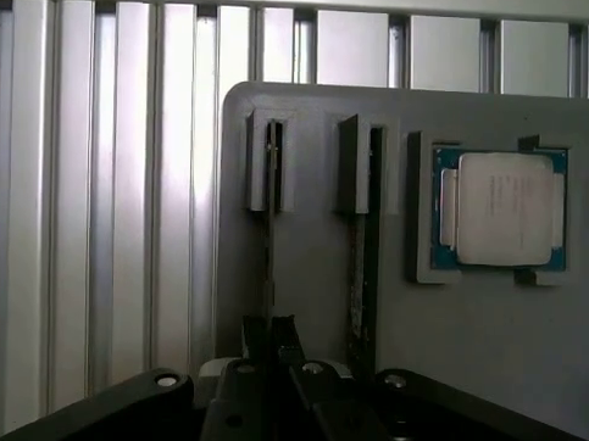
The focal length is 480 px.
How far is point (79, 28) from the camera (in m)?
0.19
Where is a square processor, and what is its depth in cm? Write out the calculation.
Location: (500, 201)
Endpoints: (498, 265), (499, 152)
Size in the image = sqrt((499 - 498)^2 + (265 - 152)^2) = 113 px
Real size ≈ 4.2 cm
Distance = focal length * real size / size in the image = 480 * 4.2 / 113 = 17.8 cm
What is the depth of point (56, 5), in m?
0.19
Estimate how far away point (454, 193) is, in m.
0.18
